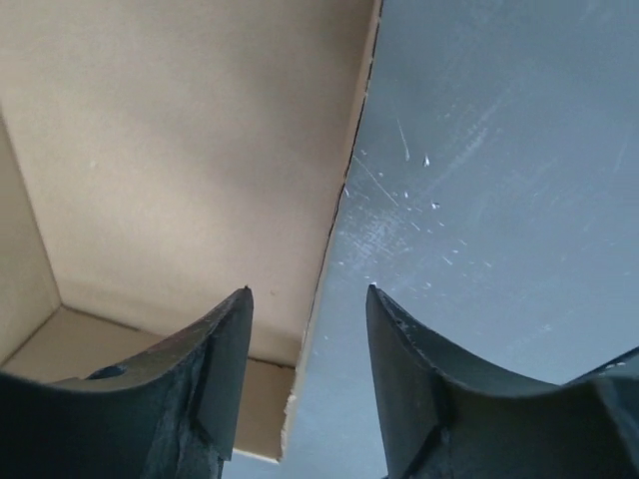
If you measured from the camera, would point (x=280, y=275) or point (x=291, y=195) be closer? point (x=291, y=195)
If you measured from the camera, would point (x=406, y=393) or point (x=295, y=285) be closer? point (x=406, y=393)
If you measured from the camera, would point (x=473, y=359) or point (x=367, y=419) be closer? point (x=473, y=359)
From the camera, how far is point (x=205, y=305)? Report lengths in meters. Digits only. 0.250
